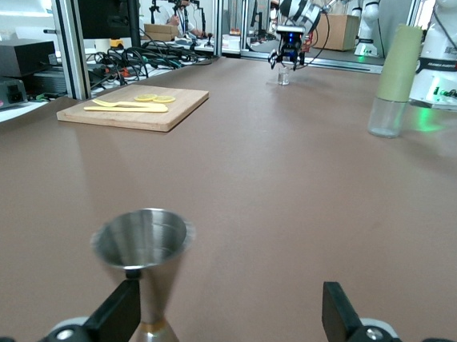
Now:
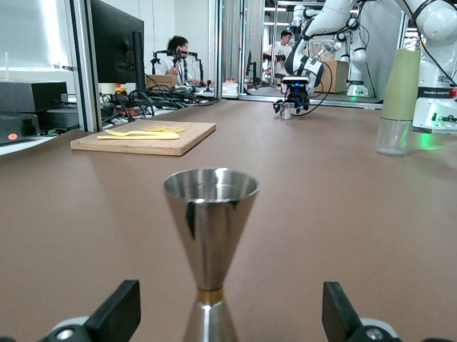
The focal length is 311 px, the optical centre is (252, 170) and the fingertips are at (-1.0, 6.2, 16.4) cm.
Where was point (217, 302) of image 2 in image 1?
[158, 332]
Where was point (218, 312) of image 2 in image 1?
[159, 341]
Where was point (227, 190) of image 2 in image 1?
[168, 232]
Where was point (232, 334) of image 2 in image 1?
out of view
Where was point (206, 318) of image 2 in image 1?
out of view
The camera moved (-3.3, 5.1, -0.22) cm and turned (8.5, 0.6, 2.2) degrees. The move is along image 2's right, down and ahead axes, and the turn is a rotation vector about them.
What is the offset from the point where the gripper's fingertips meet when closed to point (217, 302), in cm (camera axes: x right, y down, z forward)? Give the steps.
In image 1: (158, 332)
Lens distortion: small
Without the rotation = (158, 332) rotated by (-8.5, -0.6, -2.2) degrees = (153, 401)
Shift in y = 401 − 302 = 99 px
Pixels from centre = 401 − 170 = 231 px
Depth = (focal length × move down − pixels from centre × move ahead) / shift = (311 × 5.1 − 231 × (-0.22)) / 99 = (1586.1 − (-50.82)) / 99 = 1636.92 / 99 = 16.5 cm
Right of the camera = (x − centre x) × depth / focal length = (217 − 252) × 16.5 / 311 = -1.9 cm
Down from the camera = (y − centre y) × depth / focal length = (302 − 170) × 16.5 / 311 = 7.0 cm
Offset = (right, down, depth) − fingertips = (-1.9, 7.0, 16.5) − (-1.0, 6.2, 16.4) = (-0.9, 0.8, 0.1) cm
Between the fingers? yes
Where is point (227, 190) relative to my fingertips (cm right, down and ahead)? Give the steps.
In image 1: (168, 232)
Lens distortion: small
Without the rotation = (168, 232) rotated by (-8.5, -0.6, -2.2) degrees = (164, 286)
Shift in y = 286 − 190 = 96 px
Pixels from centre = 286 − 170 = 116 px
Depth = (focal length × move down − pixels from centre × move ahead) / shift = (311 × 5.1 − 116 × (-0.22)) / 96 = (1586.1 − (-25.52)) / 96 = 1611.62 / 96 = 16.8 cm
Right of the camera = (x − centre x) × depth / focal length = (227 − 252) × 16.8 / 311 = -1.4 cm
Down from the camera = (y − centre y) × depth / focal length = (190 − 170) × 16.8 / 311 = 1.1 cm
Offset = (right, down, depth) − fingertips = (-1.4, 1.1, 16.8) − (-1.0, 6.2, 16.4) = (-0.4, -5.1, 0.4) cm
Between the fingers? no
